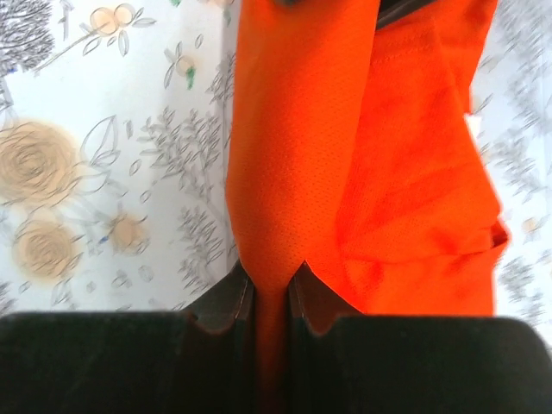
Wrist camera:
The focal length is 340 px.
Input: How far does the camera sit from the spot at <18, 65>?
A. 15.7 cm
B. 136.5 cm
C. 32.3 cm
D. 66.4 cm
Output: A. 15.7 cm
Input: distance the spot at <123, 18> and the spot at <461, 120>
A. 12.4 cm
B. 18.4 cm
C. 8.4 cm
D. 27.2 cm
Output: B. 18.4 cm
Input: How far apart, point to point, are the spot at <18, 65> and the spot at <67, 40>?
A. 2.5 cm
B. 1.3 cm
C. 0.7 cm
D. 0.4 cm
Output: A. 2.5 cm
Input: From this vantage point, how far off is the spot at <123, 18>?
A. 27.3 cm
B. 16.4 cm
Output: B. 16.4 cm
